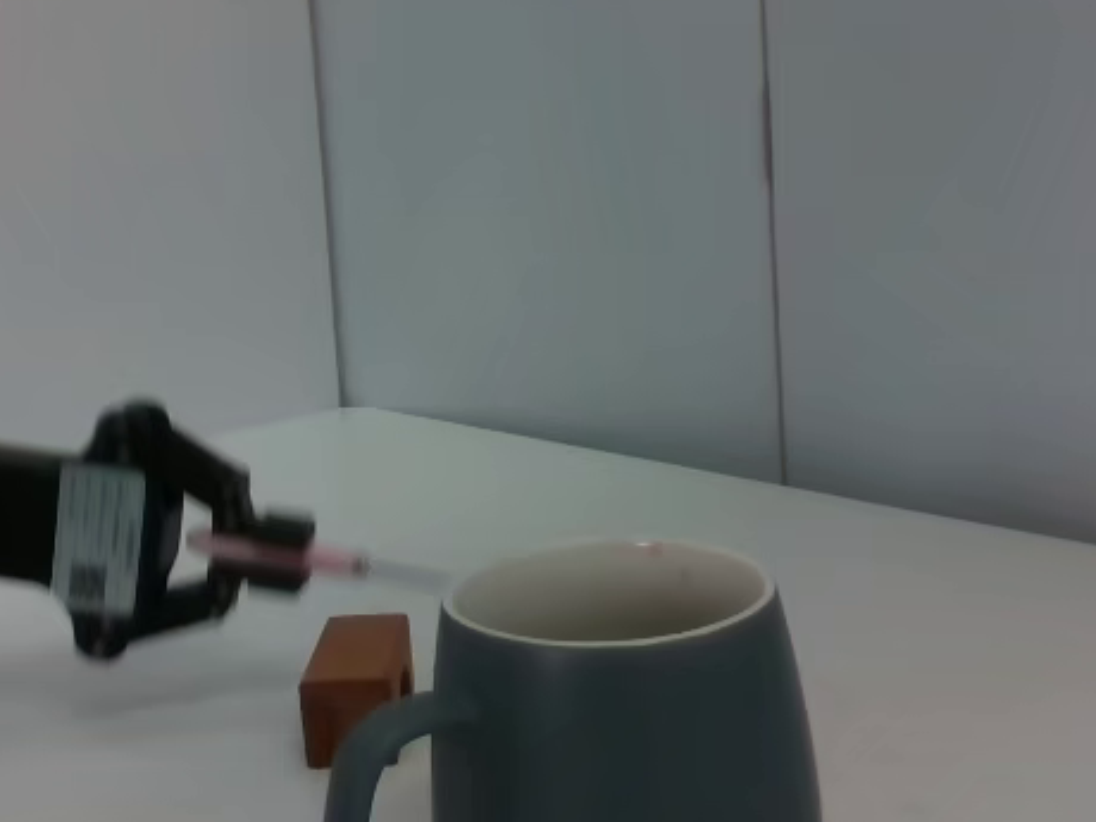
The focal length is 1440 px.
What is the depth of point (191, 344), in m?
1.00
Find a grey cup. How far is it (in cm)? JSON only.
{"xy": [611, 718], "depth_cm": 30.9}
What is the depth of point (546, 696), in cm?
31.2
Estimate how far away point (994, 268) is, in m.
0.67
